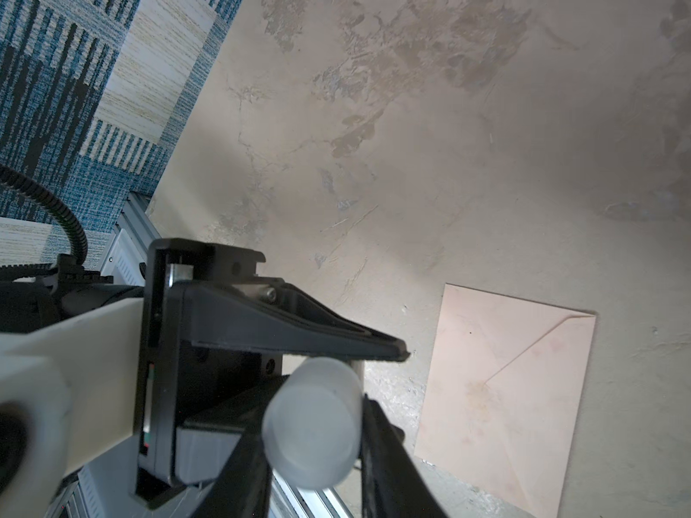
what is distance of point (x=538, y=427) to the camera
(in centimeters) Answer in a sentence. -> Along the camera's viewing axis, point (x=538, y=427) is 26.0 centimeters out.
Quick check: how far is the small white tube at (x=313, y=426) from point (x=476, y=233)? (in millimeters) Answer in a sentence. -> Point (x=476, y=233) lies at a distance from the small white tube at (x=313, y=426) of about 260 millimeters.
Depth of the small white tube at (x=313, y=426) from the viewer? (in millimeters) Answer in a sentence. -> The small white tube at (x=313, y=426) appears at a camera distance of 75 millimeters.
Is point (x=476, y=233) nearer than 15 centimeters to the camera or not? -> No
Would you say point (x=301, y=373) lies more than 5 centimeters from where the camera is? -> Yes
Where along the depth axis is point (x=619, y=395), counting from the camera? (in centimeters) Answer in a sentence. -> From where the picture was taken, point (x=619, y=395) is about 24.2 centimeters away.
